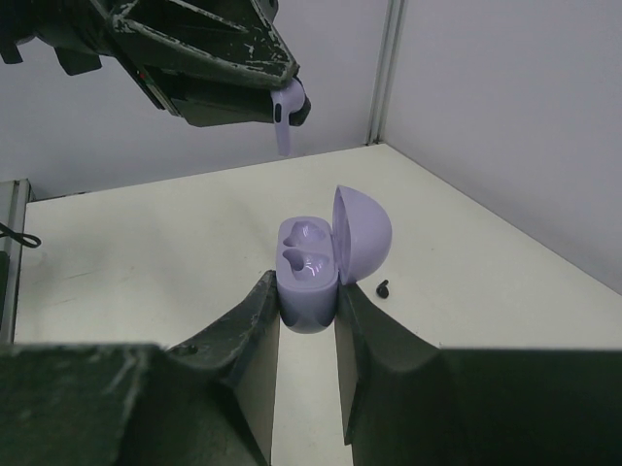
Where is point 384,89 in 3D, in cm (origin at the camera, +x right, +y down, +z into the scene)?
(16.4, -33.3, 85.9)

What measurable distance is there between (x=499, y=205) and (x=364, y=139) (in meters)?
0.388

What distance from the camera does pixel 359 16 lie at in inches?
29.72

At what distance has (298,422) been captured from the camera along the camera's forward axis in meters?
0.339

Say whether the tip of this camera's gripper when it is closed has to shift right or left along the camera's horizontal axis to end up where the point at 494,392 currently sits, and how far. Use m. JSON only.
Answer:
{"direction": "right", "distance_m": 0.017}

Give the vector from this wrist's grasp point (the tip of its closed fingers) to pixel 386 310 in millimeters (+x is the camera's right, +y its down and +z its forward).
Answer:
(91, 73, 308)

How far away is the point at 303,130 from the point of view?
851 mm

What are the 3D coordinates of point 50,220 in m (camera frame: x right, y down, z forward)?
(-0.388, -0.022, 0.553)

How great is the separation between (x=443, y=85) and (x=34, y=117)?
0.716m

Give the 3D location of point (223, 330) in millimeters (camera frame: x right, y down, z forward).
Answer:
(-21, 22, 88)

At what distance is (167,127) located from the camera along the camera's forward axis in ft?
2.322

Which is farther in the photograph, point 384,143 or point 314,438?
point 384,143

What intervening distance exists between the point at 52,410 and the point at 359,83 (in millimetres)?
898

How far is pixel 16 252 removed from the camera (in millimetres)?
486

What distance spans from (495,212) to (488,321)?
0.299 m

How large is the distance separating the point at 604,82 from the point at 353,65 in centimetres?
46.8

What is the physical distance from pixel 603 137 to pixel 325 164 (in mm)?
451

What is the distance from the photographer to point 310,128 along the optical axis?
856 mm

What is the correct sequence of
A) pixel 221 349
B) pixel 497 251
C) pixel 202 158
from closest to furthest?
pixel 221 349
pixel 497 251
pixel 202 158

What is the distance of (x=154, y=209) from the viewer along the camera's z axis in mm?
595

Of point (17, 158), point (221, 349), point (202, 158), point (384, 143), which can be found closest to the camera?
point (221, 349)

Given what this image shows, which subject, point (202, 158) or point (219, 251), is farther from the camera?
point (202, 158)

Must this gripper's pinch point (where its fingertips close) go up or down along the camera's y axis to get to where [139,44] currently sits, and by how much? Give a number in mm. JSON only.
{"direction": "up", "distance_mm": 102}

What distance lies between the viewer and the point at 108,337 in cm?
39.7

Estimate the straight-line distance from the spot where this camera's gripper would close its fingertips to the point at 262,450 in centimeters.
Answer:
7.1

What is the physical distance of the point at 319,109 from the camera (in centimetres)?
83.8
